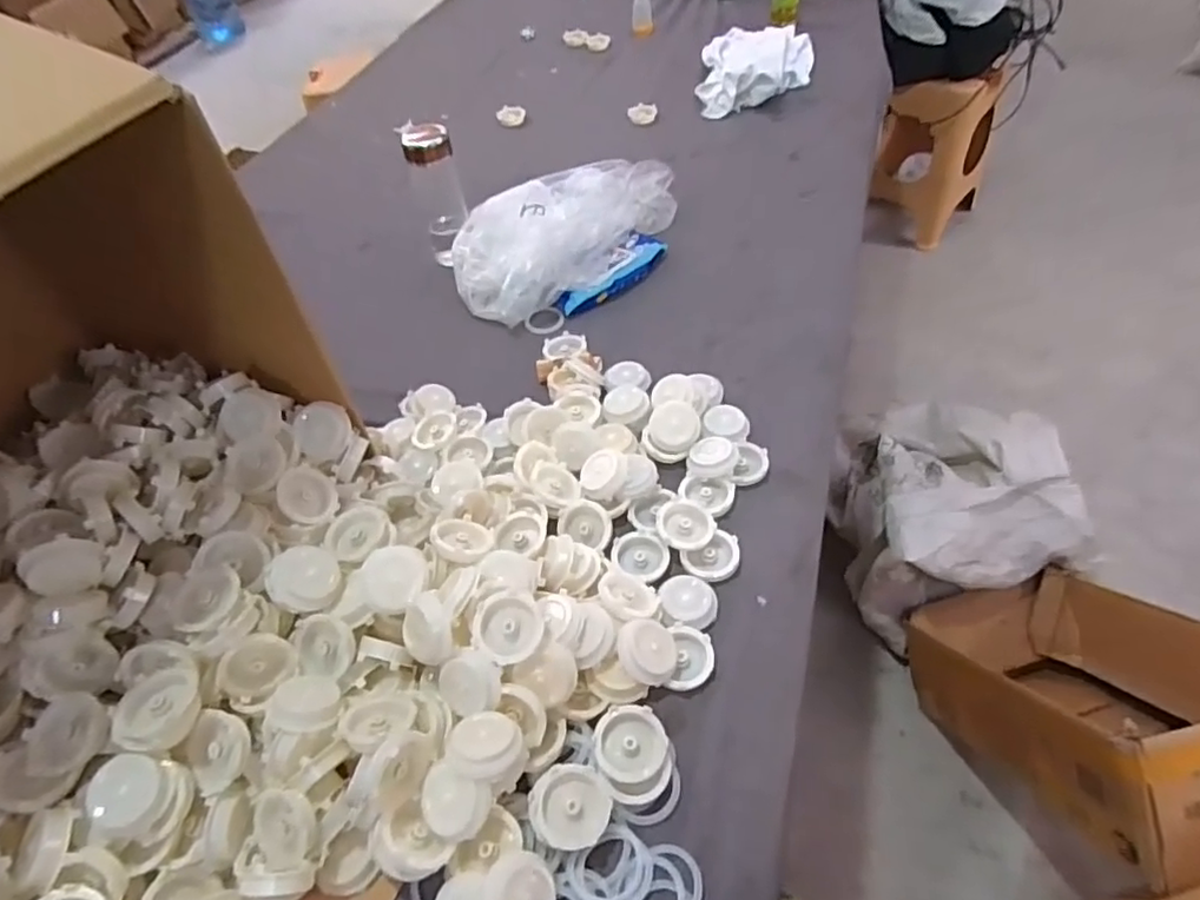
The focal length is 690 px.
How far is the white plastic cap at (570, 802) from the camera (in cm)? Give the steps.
Edges: (569, 763), (569, 851)
True size ≈ 6.8 cm
Size in pixels = 851 − 763 = 88 px
Depth = focal length × true size ÷ size in pixels = 690 × 6.8 ÷ 88 = 53.3 cm
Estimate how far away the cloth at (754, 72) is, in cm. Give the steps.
Edges: (694, 90), (813, 50)
True size ≈ 26.4 cm
Size in pixels = √((813 − 694)² + (90 − 50)²) = 126 px
Depth = focal length × true size ÷ size in pixels = 690 × 26.4 ÷ 126 = 144.6 cm
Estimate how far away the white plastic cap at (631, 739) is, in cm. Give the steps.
Edges: (633, 704), (633, 784)
True size ≈ 6.6 cm
Size in pixels = 784 − 704 = 80 px
Depth = focal length × true size ÷ size in pixels = 690 × 6.6 ÷ 80 = 56.9 cm
